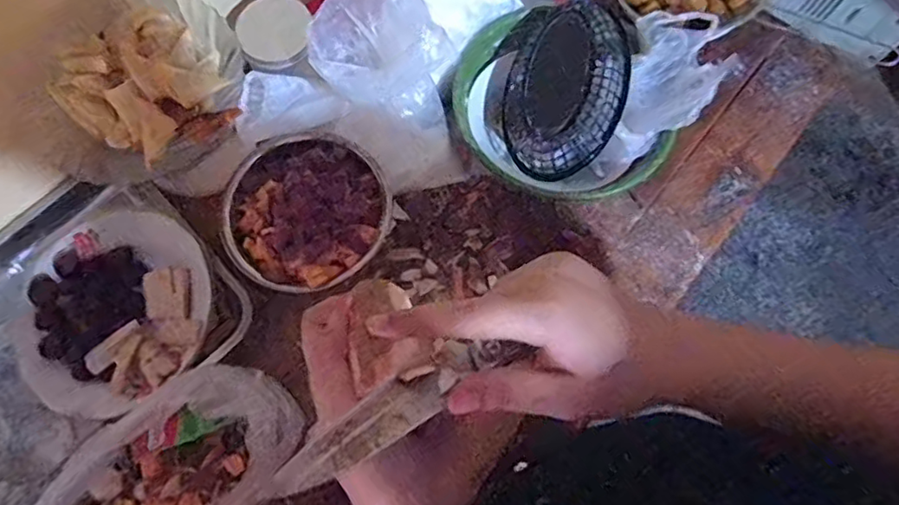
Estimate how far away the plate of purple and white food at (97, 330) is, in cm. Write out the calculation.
Opposite edges: (112, 211), (111, 419)
True size ≈ 21.8 cm
Size in the image = √((112 − 111)² + (419 − 211)²) = 208 px
Focal length ≈ 610 px
Depth = focal length × true size ÷ size in the image = 610 × 21.8 ÷ 208 = 63.9 cm
